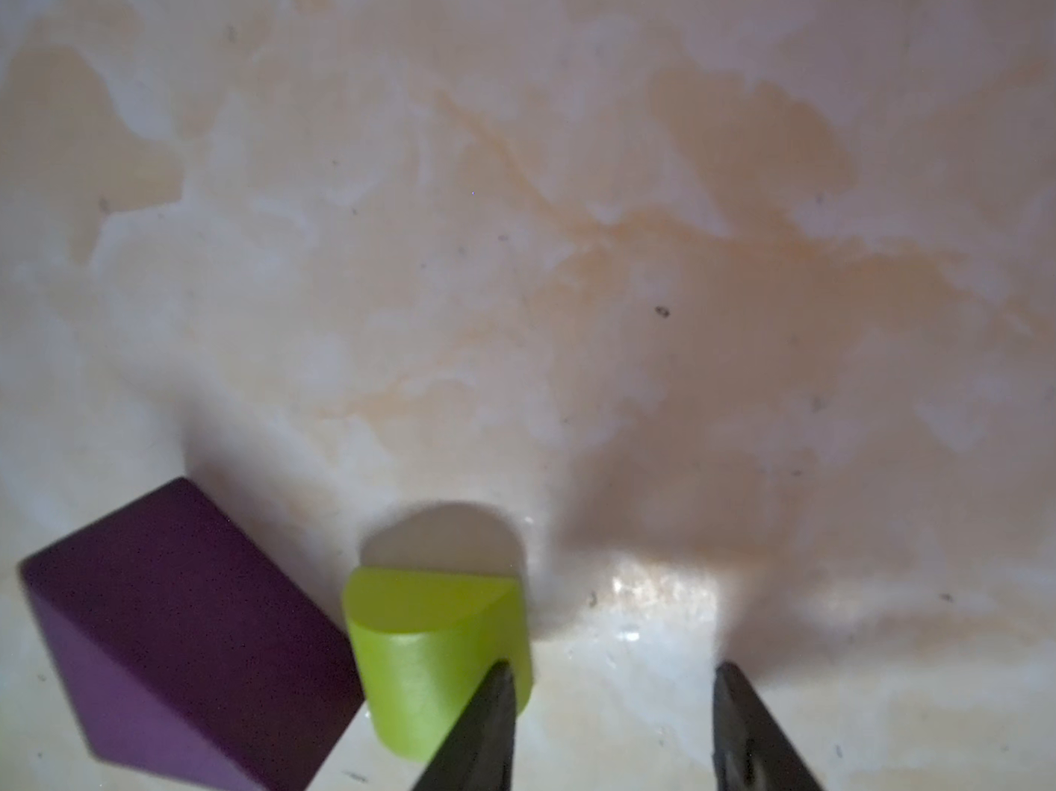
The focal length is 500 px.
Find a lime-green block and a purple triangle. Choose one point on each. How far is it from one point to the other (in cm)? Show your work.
Lime-green block: pixel (432, 627), depth ~ 8.6 cm
Purple triangle: pixel (204, 664), depth ~ 8.6 cm
Difference across the image ~ 4.0 cm
Depth difference = 8.6 - 8.6 = 0.0 cm
Straight-line distance = sqrt(difference across the image**2 + depth difference**2) = sqrt(4.0**2 + 0.0**2) = 4.0 cm
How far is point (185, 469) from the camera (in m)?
0.103
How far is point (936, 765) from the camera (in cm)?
9.7
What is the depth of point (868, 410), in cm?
7.8
